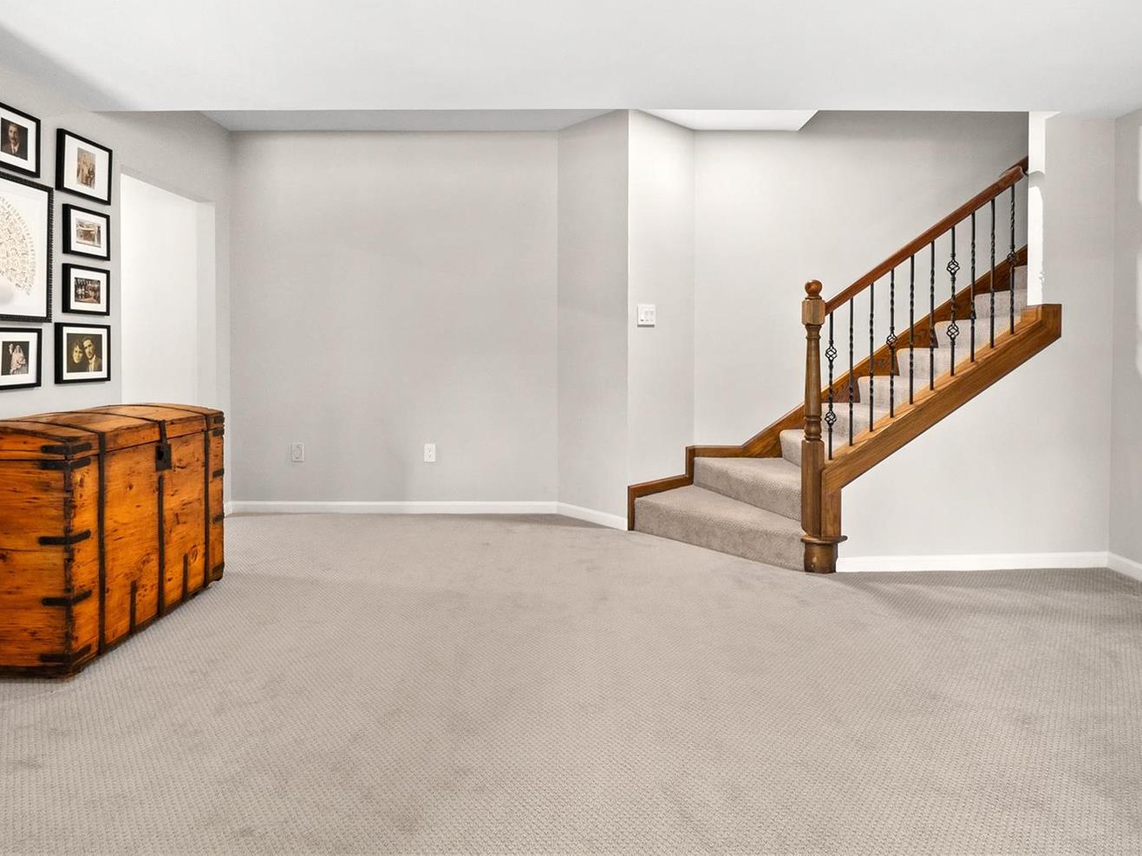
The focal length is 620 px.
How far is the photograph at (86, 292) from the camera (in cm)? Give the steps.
Edge pixels: (85, 266), (85, 314)
Actual span ≈ 22.5 cm
Span in the image = 314 - 266 = 48 px
Depth = focal length * actual span / span in the image = 620 * 22.5 / 48 = 290.6 cm
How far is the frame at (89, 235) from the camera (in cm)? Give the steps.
Edge pixels: (63, 204), (109, 259)
Actual span ≈ 33.8 cm
Span in the image = sqrt((109 - 63)^2 + (259 - 204)^2) = 72 px
Depth = focal length * actual span / span in the image = 620 * 33.8 / 72 = 291.1 cm
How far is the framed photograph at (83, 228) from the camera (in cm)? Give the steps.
Edge pixels: (85, 208), (85, 256)
Actual span ≈ 22.7 cm
Span in the image = 256 - 208 = 48 px
Depth = focal length * actual span / span in the image = 620 * 22.7 / 48 = 293.2 cm
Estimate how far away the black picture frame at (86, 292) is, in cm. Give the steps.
Edge pixels: (86, 266), (86, 314)
Actual span ≈ 22.6 cm
Span in the image = 314 - 266 = 48 px
Depth = focal length * actual span / span in the image = 620 * 22.6 / 48 = 291.9 cm
